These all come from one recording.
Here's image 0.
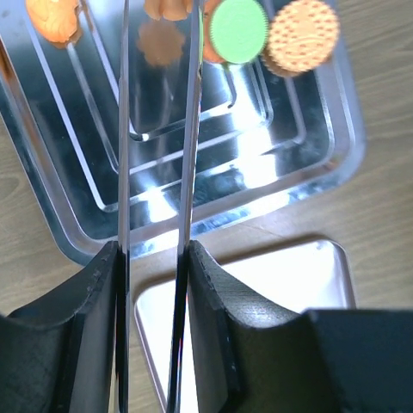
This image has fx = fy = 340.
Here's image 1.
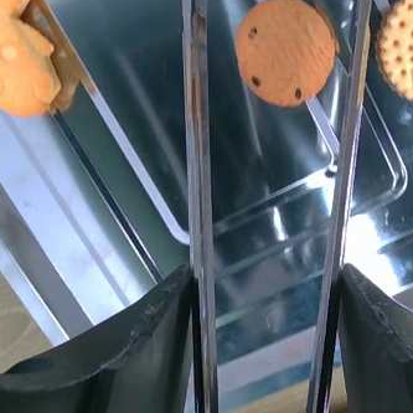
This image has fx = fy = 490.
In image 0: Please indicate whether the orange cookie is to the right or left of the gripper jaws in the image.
right
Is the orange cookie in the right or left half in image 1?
right
